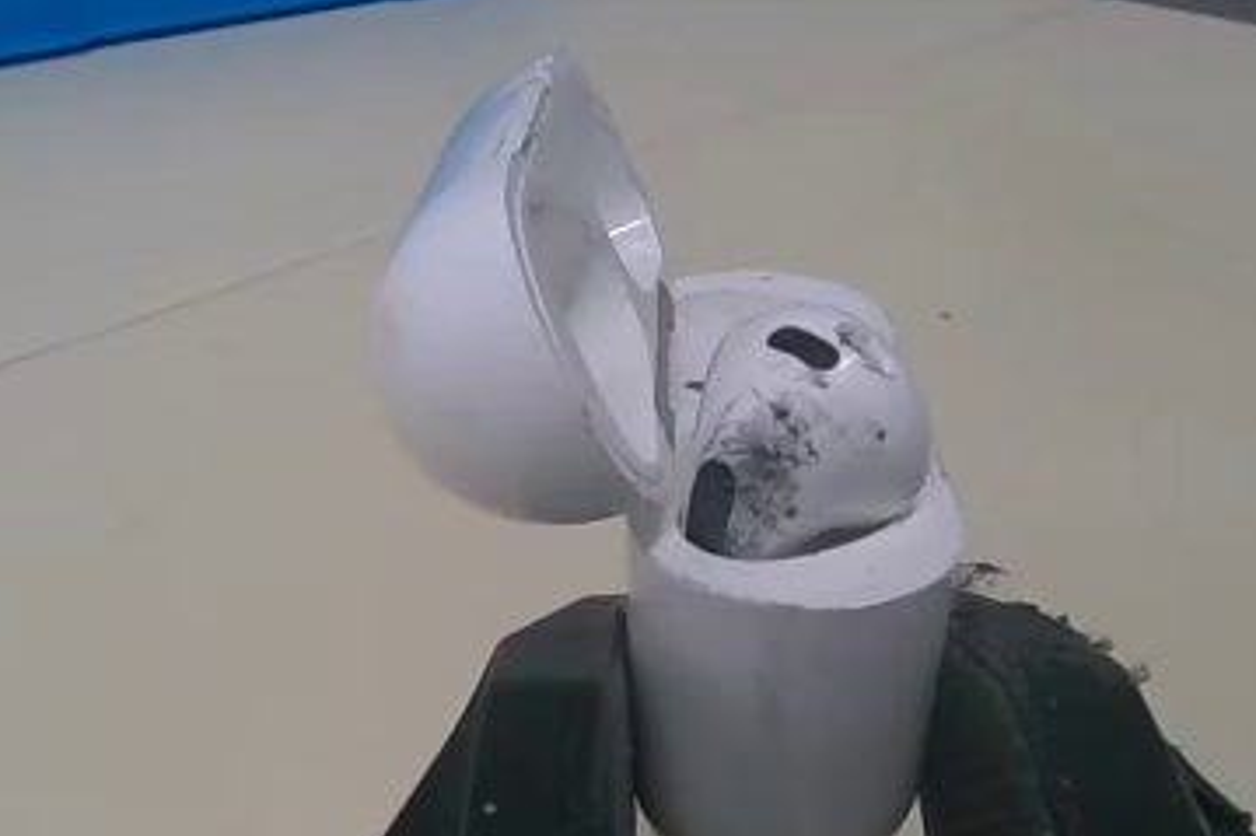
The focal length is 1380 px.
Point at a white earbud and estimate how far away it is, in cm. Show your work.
Location: (809, 456)
Edges: (804, 306), (804, 550)
Apparent span = 550 - 306 = 244 px
Actual span: about 1.4 cm
Distance from the camera = focal length * actual span / apparent span = 1380 * 1.4 / 244 = 7.9 cm
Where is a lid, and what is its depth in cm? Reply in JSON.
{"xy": [519, 334], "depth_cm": 7.5}
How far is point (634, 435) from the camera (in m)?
0.08
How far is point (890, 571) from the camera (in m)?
0.08
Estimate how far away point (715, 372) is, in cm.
8.0
